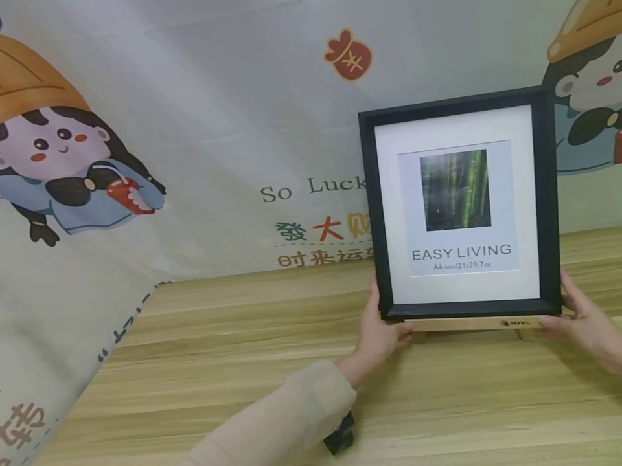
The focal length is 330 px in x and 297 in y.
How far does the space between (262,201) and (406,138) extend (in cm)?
27.0

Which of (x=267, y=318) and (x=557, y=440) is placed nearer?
(x=557, y=440)

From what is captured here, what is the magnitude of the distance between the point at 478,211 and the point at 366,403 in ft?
1.06

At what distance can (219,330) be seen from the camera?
2.035 feet

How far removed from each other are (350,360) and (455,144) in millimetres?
339

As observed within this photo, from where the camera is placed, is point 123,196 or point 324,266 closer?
point 123,196

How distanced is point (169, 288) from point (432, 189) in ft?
2.01

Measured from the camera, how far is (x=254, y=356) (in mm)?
551

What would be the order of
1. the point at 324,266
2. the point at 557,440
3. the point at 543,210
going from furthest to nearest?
the point at 324,266 > the point at 543,210 > the point at 557,440

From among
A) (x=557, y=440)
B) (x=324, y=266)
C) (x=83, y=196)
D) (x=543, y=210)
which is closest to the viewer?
(x=557, y=440)

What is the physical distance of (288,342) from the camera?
567mm

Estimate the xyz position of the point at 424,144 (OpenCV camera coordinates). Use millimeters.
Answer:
(156, -136, 448)

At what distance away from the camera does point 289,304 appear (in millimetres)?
648

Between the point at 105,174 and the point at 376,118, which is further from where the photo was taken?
the point at 105,174

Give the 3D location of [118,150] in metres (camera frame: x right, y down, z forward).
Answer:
(-0.311, -0.149, 0.565)

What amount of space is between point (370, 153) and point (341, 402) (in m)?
0.34

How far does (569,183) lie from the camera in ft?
2.13

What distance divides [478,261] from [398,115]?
25.1 cm

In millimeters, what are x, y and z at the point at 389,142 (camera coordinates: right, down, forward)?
(110, -142, 462)

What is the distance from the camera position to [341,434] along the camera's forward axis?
0.36m

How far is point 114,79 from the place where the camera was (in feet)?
1.54

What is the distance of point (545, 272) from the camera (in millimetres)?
429

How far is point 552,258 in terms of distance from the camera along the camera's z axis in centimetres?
42.1
